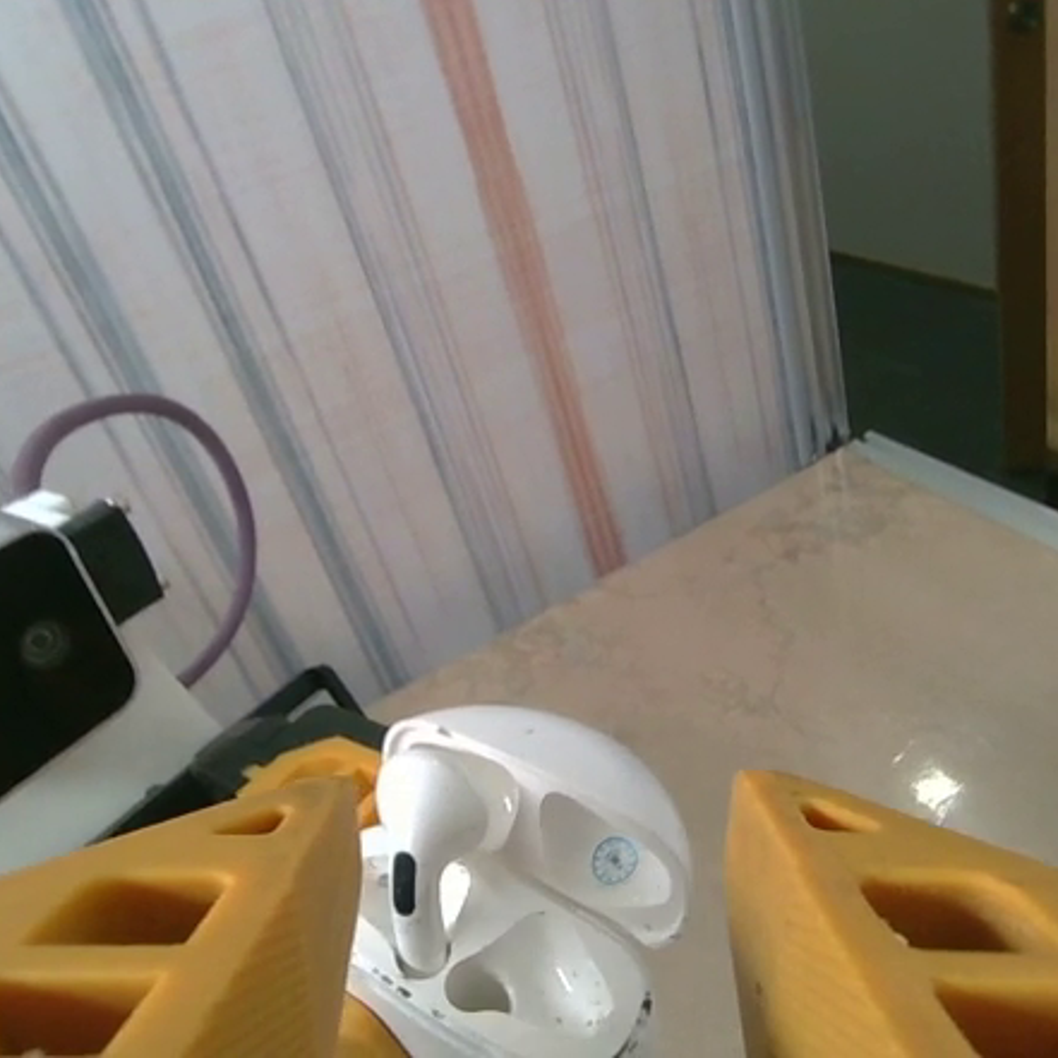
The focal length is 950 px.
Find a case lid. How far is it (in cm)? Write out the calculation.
Location: (596, 831)
Edges: (407, 720), (689, 875)
Size in pixels = √((689 - 407)² + (875 - 720)²) = 322 px
Real size ≈ 4.2 cm
Depth = focal length × real size / size in pixels = 950 × 4.2 / 322 = 12.4 cm
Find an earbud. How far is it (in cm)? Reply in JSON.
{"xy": [435, 816], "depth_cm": 12.0}
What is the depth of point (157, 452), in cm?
68.0
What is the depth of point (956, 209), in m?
2.74
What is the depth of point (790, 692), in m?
0.65
